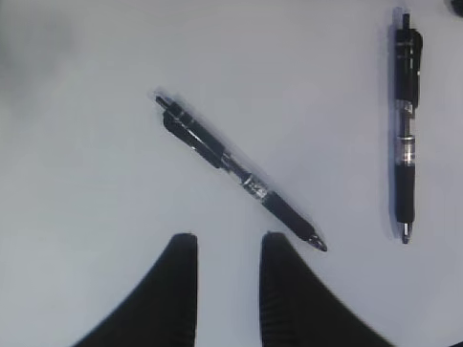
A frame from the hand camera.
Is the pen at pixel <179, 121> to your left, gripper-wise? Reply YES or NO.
YES
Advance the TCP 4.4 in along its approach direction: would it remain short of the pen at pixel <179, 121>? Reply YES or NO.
YES
